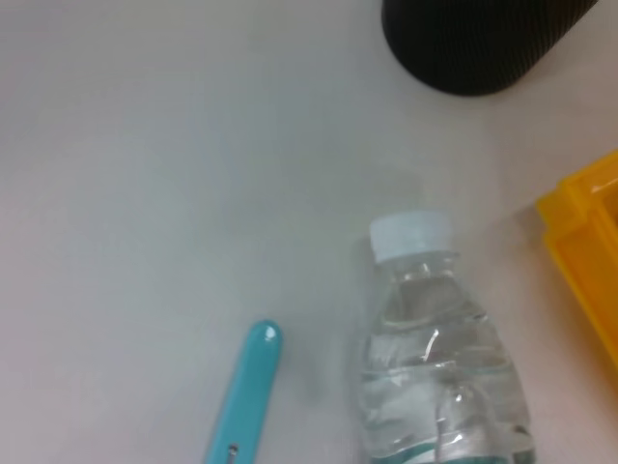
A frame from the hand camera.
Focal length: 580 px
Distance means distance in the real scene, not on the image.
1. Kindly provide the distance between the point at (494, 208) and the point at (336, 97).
3.5 in
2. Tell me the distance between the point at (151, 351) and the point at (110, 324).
0.8 in
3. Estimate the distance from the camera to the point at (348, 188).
10.3 in
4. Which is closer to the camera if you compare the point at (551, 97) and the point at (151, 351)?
the point at (151, 351)
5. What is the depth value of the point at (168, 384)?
9.4 in
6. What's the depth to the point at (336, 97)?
10.6 in
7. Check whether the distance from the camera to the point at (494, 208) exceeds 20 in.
nope
